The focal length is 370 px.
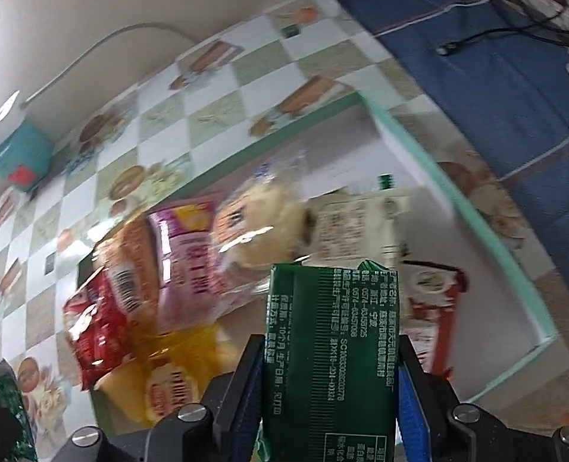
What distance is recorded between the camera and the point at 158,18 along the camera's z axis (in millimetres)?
419

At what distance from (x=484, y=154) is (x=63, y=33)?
0.520m

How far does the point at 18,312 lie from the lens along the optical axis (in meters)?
0.354

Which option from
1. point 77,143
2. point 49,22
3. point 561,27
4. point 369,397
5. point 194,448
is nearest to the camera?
point 194,448

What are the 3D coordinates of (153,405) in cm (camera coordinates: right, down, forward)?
(-7.9, 10.0, 18.8)

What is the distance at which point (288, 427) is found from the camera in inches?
3.63

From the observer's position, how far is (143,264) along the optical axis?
0.269 m

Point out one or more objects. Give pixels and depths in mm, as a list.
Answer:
- dark green snack packet [330, 370]: 96 mm
- red bag [107, 317]: 207 mm
- round bun [259, 222]: 210 mm
- yellow packet [169, 382]: 196 mm
- pink bag [187, 263]: 236 mm

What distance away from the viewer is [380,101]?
300mm

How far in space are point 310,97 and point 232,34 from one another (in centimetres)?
19.2

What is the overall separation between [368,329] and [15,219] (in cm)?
57.2

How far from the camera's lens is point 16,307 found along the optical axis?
359mm

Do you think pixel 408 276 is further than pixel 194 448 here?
Yes

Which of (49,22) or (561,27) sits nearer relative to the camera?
(561,27)

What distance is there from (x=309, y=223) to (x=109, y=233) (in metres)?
0.180

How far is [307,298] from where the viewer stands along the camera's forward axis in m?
0.104

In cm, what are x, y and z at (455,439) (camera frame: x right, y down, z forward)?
(3.6, 4.5, 6.4)

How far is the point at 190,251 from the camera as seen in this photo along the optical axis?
24.1 cm
